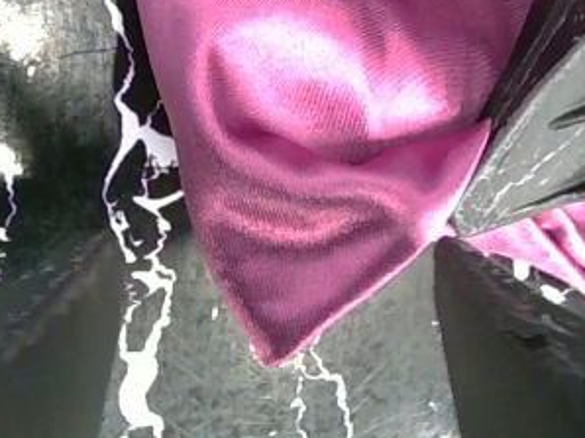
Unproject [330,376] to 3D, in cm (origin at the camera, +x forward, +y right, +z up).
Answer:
(20.9, 1.0, -4.2)

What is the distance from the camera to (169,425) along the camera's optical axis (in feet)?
0.609

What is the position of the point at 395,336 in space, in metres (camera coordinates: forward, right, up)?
(0.218, 0.029, -0.033)

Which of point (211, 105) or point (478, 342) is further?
point (211, 105)

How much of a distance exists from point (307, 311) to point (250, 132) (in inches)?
1.51

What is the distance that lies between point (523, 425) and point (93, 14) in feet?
0.360

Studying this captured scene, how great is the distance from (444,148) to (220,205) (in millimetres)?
58

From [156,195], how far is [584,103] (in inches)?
3.94

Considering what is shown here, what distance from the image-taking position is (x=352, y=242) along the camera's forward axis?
0.530 ft

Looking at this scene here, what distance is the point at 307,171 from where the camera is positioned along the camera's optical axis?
0.158 metres

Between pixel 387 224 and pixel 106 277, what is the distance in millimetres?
60

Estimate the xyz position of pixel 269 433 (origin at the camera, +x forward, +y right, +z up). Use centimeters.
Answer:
(20.2, -0.6, -5.5)

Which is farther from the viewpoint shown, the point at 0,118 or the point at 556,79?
the point at 556,79

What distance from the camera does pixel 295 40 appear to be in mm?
159

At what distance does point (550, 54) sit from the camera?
0.169 m

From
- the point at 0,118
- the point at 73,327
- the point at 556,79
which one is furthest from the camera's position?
the point at 556,79

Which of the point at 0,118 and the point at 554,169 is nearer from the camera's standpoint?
the point at 0,118

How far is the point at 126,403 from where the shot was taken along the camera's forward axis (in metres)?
0.178

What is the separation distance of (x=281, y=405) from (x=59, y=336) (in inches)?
4.13

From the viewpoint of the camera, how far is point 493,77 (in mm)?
188

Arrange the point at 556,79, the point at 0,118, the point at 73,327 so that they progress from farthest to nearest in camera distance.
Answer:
the point at 556,79
the point at 0,118
the point at 73,327

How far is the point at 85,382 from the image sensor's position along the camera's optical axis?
0.121 meters

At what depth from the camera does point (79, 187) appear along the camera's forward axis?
0.523 feet
